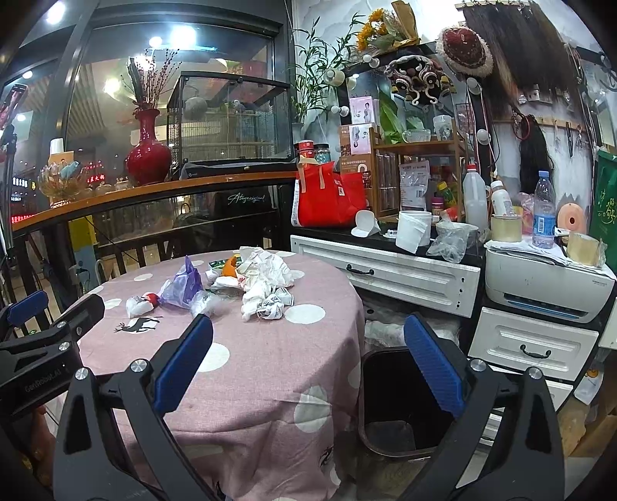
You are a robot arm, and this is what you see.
**Question:** Let me know the depth of point column 233, row 338. Give it in mm.
**Answer:** 338 mm

**Question:** What's the depth to point column 221, row 145? Give it in mm.
**Answer:** 991 mm

**Question:** Give me the depth of point column 454, row 310. Give it in mm.
**Answer:** 570 mm

